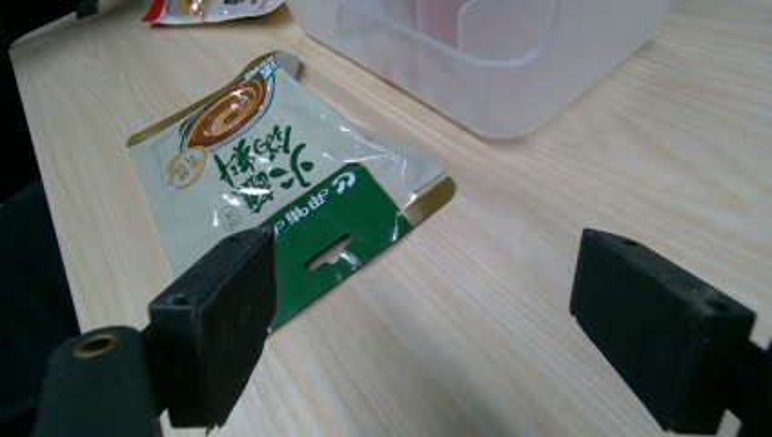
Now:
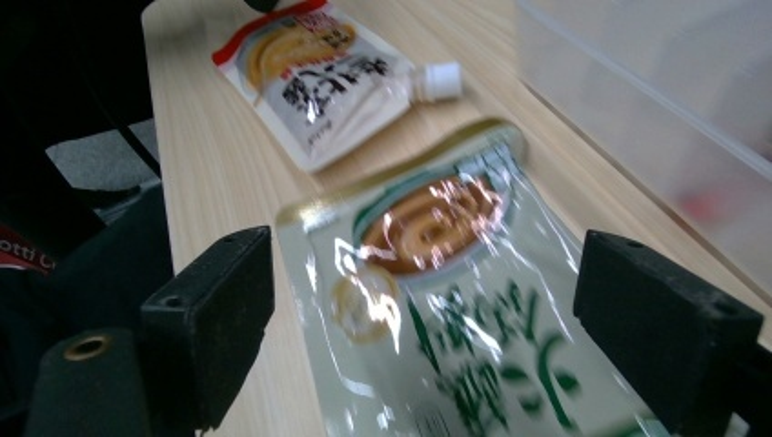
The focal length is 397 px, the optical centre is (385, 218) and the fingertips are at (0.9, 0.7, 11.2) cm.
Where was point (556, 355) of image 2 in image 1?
[301, 154]
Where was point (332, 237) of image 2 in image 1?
[166, 141]
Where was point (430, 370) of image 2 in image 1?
[228, 187]
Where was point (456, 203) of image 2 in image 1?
[243, 95]
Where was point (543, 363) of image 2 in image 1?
[294, 160]
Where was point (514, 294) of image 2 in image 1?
[277, 131]
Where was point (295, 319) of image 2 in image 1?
[142, 195]
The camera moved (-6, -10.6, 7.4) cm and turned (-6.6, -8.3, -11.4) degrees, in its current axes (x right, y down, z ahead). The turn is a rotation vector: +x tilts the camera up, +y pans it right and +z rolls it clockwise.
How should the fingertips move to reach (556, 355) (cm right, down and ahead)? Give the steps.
In image 1: (301, 154)
Lens distortion: small
With the camera's turn undone = (301, 154) rotated by (6.6, 8.3, 11.4) degrees = (377, 98)
Parallax in y = 98 - 355 = -257 px
Pixels from centre = 98 - 218 = -120 px
Depth = (focal length × move down - pixels from centre × move ahead) / parallax = (397 × (-10.6) - (-120) × 7.4) / (-257) = (-4208.2 - (-888)) / (-257) = -3320.2 / (-257) = 12.9 cm
Right of the camera = (x - centre x) × depth / focal length = (556 - 385) × 12.9 / 397 = 5.6 cm
Down from the camera = (y - centre y) × depth / focal length = (355 - 218) × 12.9 / 397 = 4.5 cm
Offset = (right, down, depth) - fingertips = (5.6, 4.5, 12.9) - (0.9, 0.7, 11.2) = (4.7, 3.8, 1.7) cm
Is that point where the fingertips would close? no
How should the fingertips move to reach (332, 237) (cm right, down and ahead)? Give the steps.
In image 1: (166, 141)
Lens distortion: small
With the camera's turn undone = (166, 141) rotated by (6.6, 8.3, 11.4) degrees = (252, 63)
Parallax in y = 63 - 237 = -174 px
Pixels from centre = 63 - 218 = -155 px
Depth = (focal length × move down - pixels from centre × move ahead) / parallax = (397 × (-10.6) - (-155) × 7.4) / (-174) = (-4208.2 - (-1147)) / (-174) = -3061.2 / (-174) = 17.6 cm
Right of the camera = (x - centre x) × depth / focal length = (332 - 385) × 17.6 / 397 = -2.3 cm
Down from the camera = (y - centre y) × depth / focal length = (237 - 218) × 17.6 / 397 = 0.8 cm
Offset = (right, down, depth) - fingertips = (-2.3, 0.8, 17.6) - (0.9, 0.7, 11.2) = (-3.2, 0.1, 6.4) cm
Is that point where the fingertips would close? no
